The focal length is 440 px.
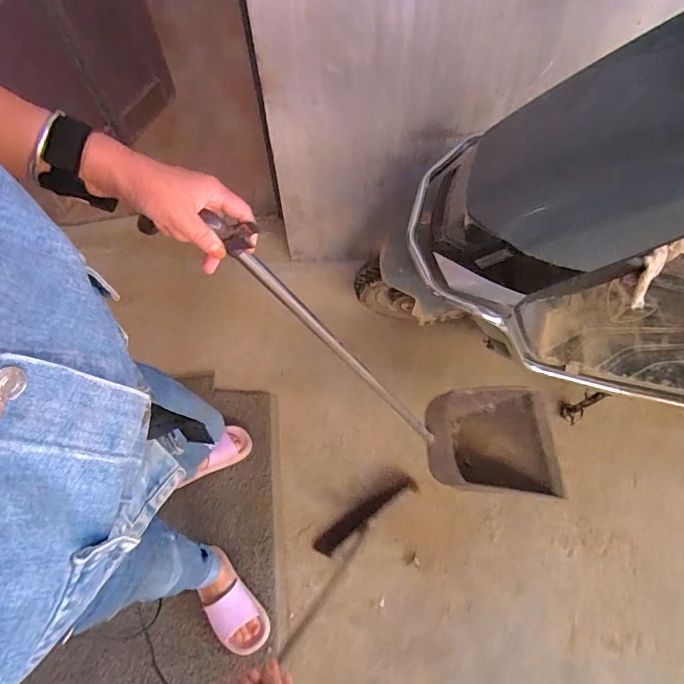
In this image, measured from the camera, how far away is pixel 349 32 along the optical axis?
958 mm

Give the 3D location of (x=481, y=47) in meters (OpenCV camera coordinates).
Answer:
(0.319, -0.670, 1.007)

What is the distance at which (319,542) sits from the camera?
1095 millimetres

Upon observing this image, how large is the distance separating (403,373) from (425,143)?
2.185 feet

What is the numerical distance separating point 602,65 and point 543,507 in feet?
3.145

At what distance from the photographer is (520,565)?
109.3 centimetres

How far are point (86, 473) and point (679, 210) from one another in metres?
0.679

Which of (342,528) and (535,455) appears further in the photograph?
(342,528)

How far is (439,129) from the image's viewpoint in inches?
44.70

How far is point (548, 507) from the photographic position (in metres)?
1.126

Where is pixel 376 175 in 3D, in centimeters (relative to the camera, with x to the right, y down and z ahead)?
(9.6, -45.9, 121.8)

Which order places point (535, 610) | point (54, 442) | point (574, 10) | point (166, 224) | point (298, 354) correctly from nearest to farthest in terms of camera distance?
point (54, 442), point (166, 224), point (574, 10), point (535, 610), point (298, 354)

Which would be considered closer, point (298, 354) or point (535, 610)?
point (535, 610)

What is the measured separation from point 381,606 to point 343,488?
0.935 ft

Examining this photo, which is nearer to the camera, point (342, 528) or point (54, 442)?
point (54, 442)

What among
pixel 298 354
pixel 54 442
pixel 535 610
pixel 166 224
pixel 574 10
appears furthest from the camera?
pixel 298 354

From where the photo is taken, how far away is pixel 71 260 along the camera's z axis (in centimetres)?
25.3

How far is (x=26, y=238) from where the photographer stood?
0.768ft

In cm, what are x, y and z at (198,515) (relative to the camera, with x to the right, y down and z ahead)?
(-36.2, 43.7, 111.2)

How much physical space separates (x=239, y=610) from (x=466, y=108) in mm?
1301

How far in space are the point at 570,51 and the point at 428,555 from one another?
1.203m

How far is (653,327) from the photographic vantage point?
40.36 inches

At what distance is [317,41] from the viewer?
0.968 metres
